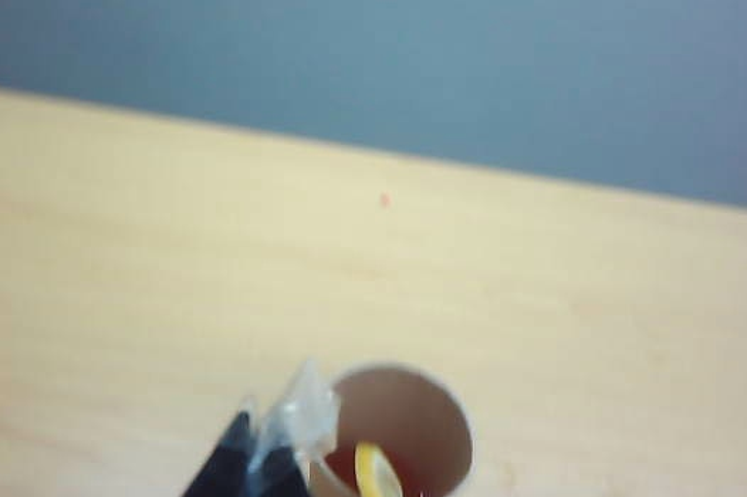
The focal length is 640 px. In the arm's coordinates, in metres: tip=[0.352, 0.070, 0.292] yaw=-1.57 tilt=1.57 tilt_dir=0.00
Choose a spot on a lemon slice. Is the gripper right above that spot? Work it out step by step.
Lemon slice: pixel (378, 484)
Where the gripper would land: below the image
Gap right in the image: about 0.043 m
Gap up in the image: about 0.092 m
Image right, in the arm's axes = (cos(yaw), sin(yaw)) = (cos(-1.57), sin(-1.57)) = (0.001, -1.000)
Image up, in the arm's axes = (-sin(yaw), cos(yaw)) = (1.000, 0.001)
Move = gap right * image right + gap up * image up = 0.043 * (0.001, -1.000) + 0.092 * (1.000, 0.001) = (0.092, -0.043) m
Goal = tip + move = (0.352, 0.070) + (0.092, -0.043) = (0.444, 0.027) m
Distance to move = sqrt(0.092^2 + (-0.043)^2) = 0.102 m
Lined up (within 0.02 m)? 0.102 >= 0.02, so no
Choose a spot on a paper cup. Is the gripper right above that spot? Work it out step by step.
Paper cup: pixel (421, 421)
Where the gripper would land: below the image
Gap right in the image: about 0.074 m
Gap up in the image: about 0.157 m
Image right, in the arm's axes = (cos(yaw), sin(yaw)) = (cos(-1.57), sin(-1.57)) = (0.001, -1.000)
Image up, in the arm's axes = (-sin(yaw), cos(yaw)) = (1.000, 0.001)
Move = gap right * image right + gap up * image up = 0.074 * (0.001, -1.000) + 0.157 * (1.000, 0.001) = (0.157, -0.074) m
Goal = tip + move = (0.352, 0.070) + (0.157, -0.074) = (0.509, -0.004) m
Distance to move = sqrt(0.157^2 + (-0.074)^2) = 0.174 m
Lined up (within 0.02 m)? 0.174 >= 0.02, so no
